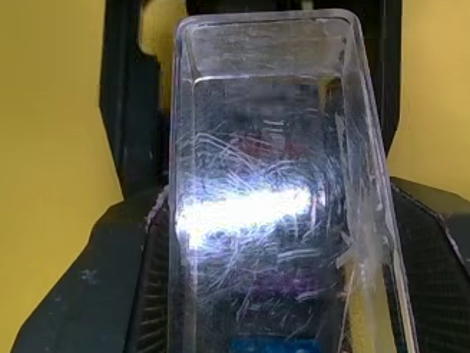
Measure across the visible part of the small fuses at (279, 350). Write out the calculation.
Real size ≈ 1.4 cm
Edges: (231, 349), (319, 352)
Size in the image = √((319 − 231)² + (352 − 349)²) = 88 px
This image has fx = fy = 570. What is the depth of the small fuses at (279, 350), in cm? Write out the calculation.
Distance from the camera = focal length × real size ÷ size in the image = 570 × 1.4 ÷ 88 = 9.1 cm
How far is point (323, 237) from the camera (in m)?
0.098
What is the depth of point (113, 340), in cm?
6.1
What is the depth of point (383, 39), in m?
0.144
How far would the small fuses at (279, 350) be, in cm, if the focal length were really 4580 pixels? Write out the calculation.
Distance from the camera = focal length × real size ÷ size in the image = 4580 × 1.4 ÷ 88 = 72.9 cm
